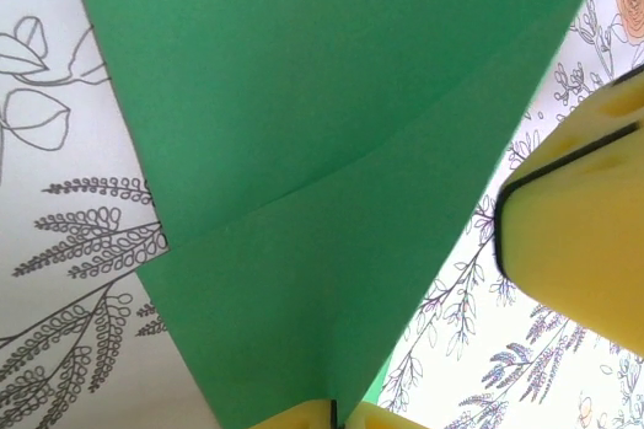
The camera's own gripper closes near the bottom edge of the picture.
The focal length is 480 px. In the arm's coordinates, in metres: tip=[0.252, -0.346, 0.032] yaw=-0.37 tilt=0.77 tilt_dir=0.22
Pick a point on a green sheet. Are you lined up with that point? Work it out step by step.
Green sheet: at (322, 106)
Where the gripper would land if lowered vertically: (289, 399)
Offset right in the picture: about 0.003 m
Offset up in the picture: about 0.063 m
Picture right, in the arm's axes = (cos(yaw), sin(yaw)) = (cos(-0.37), sin(-0.37)) = (0.932, -0.362)
Picture up, in the arm's axes = (-sin(yaw), cos(yaw)) = (0.362, 0.932)
Move = offset right * picture right + offset up * picture up = 0.003 * (0.932, -0.362) + 0.063 * (0.362, 0.932) = (0.026, 0.058) m
New position = tip + move = (0.252, -0.346) + (0.026, 0.058) = (0.278, -0.288) m
Length of the move = sqrt(0.026^2 + 0.058^2) = 0.064 m
Lined up (within 0.02 m)? 0.064 >= 0.02, so no
